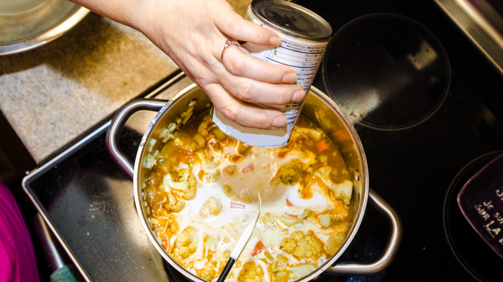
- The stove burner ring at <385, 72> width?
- ~15.8 centimetres.
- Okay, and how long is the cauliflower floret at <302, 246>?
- ~4.7 centimetres.
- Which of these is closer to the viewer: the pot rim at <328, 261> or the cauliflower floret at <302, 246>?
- The pot rim.
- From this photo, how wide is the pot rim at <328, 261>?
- ~23.6 centimetres.
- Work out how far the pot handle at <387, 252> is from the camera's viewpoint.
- ~46.2 centimetres.
